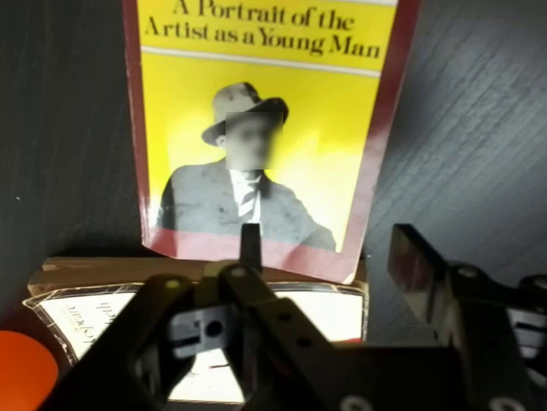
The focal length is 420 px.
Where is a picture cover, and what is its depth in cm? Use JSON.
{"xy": [266, 76], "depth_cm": 15.5}
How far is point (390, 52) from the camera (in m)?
0.148
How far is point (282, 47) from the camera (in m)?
0.150
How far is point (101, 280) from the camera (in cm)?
21.6
